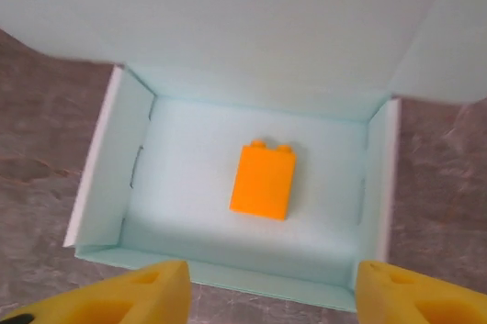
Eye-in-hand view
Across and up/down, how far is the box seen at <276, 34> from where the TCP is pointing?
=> right: 1 mm, then up: 49 mm
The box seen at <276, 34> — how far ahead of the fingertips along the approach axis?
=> 73 mm
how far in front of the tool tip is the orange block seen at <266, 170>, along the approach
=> 109 mm
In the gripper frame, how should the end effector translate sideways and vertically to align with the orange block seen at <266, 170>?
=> left: 4 mm, then down: 32 mm
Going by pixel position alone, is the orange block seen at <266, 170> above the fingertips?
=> yes
